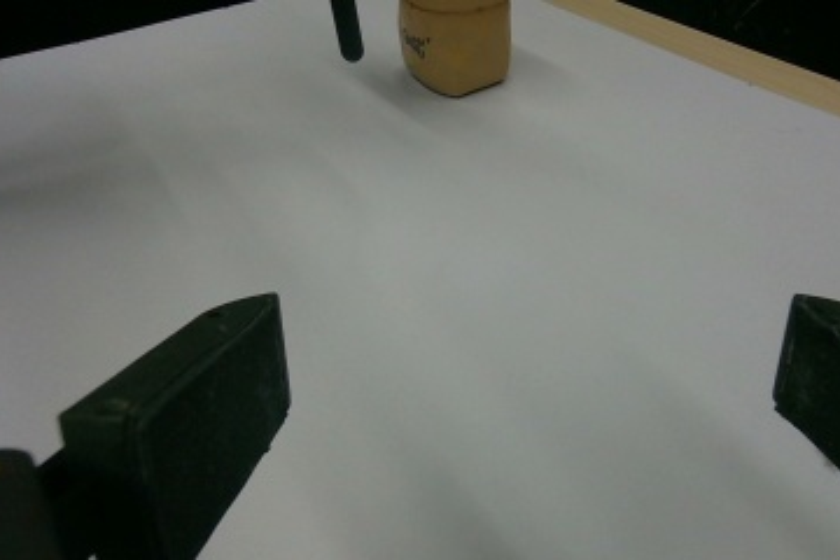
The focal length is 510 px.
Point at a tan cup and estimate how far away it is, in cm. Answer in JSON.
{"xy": [456, 31], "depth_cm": 31.9}
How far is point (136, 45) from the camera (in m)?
0.43
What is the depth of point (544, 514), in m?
0.16
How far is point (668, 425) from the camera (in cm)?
18.4
